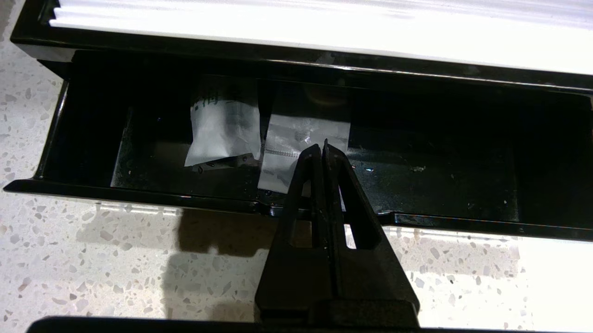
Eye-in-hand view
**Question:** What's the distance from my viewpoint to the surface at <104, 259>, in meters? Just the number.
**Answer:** 0.145

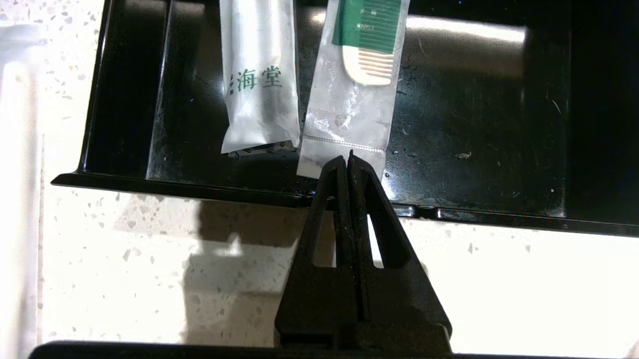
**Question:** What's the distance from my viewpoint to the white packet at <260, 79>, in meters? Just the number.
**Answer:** 0.138

